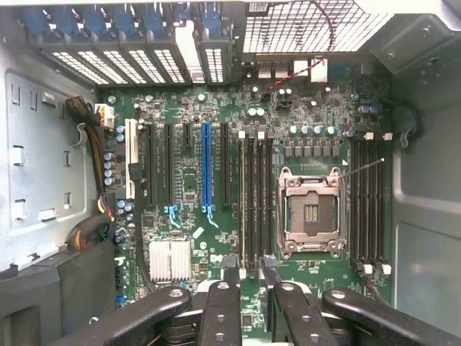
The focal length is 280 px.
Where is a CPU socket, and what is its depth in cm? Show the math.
Pixel: (311, 213)
Endpoints: (311, 176), (311, 251)
Size in pixels = 251 - 176 = 75 px
Actual size: about 8.3 cm
Depth = focal length * actual size / size in pixels = 280 * 8.3 / 75 = 31.0 cm
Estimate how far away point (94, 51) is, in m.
0.220
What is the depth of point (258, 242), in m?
0.316
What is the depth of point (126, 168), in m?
0.303
